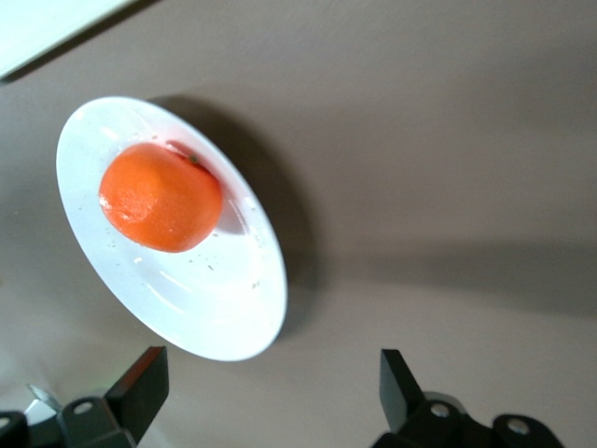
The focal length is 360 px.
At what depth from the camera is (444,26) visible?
0.514 feet

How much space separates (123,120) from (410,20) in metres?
0.19

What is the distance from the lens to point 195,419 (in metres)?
0.48

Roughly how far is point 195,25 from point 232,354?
0.24 m

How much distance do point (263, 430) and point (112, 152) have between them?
1.076 ft

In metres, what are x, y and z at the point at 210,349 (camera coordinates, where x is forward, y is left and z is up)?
(0.310, 0.078, -0.107)

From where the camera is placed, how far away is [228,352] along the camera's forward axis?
296 mm

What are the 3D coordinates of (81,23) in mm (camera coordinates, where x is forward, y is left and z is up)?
(251, 154, 142)

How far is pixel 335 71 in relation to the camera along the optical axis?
0.19 metres

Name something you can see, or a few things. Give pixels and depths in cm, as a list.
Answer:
- orange (160, 198): 21.1 cm
- plate (205, 299): 31.9 cm

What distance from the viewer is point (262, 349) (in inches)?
10.32

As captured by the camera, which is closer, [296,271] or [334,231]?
[334,231]

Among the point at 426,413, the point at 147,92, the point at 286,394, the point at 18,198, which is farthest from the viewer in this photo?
the point at 18,198

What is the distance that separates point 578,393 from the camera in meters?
0.20

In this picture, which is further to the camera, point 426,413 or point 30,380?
point 30,380

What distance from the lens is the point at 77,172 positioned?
0.969 feet

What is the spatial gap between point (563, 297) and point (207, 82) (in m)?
0.24

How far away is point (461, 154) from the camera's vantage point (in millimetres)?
177
